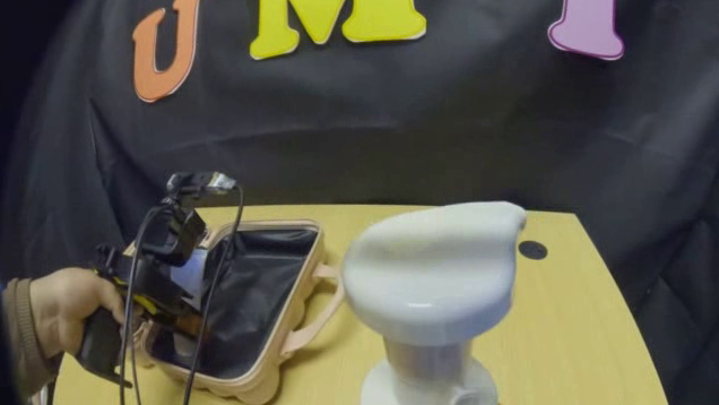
So how far away from us is point (425, 137) in this picture?
A) 30.2 cm
B) 135.0 cm
C) 63.8 cm
D) 285.6 cm
Answer: C)
Camera-to-point (150, 342) range?
A) 89.7 cm
B) 19.7 cm
C) 9.2 cm
D) 42.0 cm
Answer: D)
Need the closer of point (600, 44) and point (218, 42) to the camera.
A) point (218, 42)
B) point (600, 44)
Answer: B)
